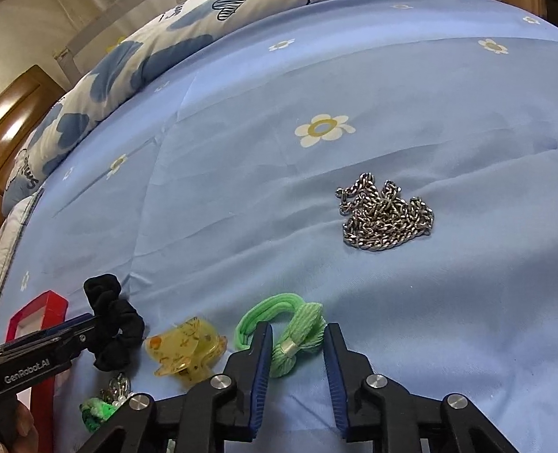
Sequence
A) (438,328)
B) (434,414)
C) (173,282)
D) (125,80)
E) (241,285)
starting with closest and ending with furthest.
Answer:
(434,414) < (438,328) < (241,285) < (173,282) < (125,80)

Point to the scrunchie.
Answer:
(117, 324)

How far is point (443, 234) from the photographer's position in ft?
0.41

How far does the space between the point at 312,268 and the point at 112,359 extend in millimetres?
149

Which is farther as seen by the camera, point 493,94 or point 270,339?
point 493,94

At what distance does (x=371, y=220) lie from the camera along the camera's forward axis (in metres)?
0.15

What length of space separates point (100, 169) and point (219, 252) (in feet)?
1.26

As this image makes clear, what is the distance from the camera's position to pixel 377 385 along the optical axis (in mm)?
67

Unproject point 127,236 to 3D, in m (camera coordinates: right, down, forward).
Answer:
(-0.149, 0.006, 0.239)

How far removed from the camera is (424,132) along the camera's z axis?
0.567ft

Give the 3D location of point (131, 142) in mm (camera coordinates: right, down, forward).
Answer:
(-246, -147, 394)

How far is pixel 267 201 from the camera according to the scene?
0.617ft

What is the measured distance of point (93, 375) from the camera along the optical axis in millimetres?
160

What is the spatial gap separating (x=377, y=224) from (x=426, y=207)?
0.102 ft

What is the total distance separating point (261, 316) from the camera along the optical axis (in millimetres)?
132

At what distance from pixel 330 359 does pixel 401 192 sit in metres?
0.11

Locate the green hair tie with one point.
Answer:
(285, 333)

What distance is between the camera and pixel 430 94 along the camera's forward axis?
19.7cm

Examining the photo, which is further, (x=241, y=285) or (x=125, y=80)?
(x=125, y=80)
